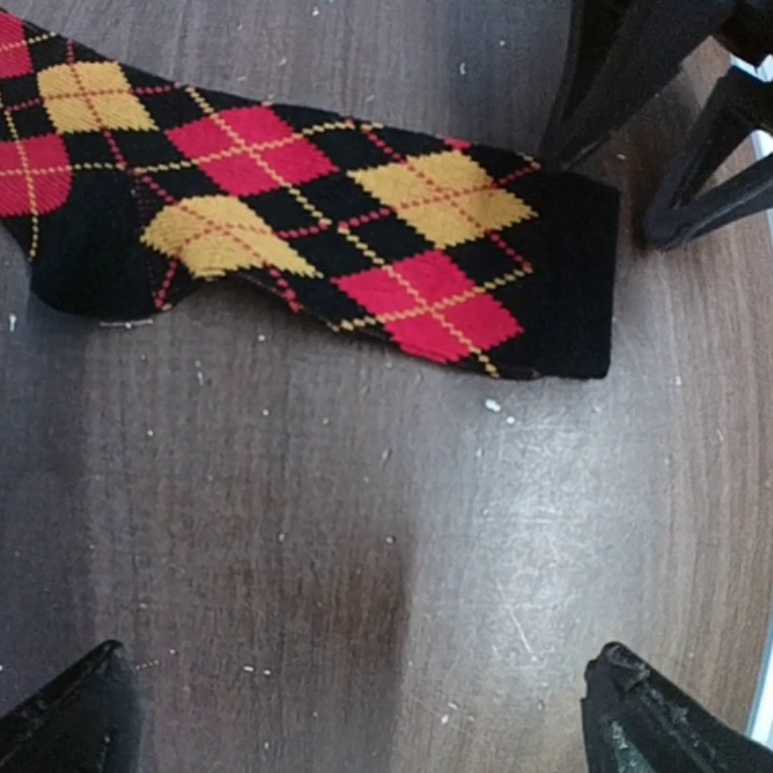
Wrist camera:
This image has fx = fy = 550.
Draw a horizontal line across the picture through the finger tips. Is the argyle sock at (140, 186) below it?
No.
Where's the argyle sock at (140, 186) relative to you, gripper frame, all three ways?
72 millimeters to the left, 84 millimeters up, 109 millimeters forward.
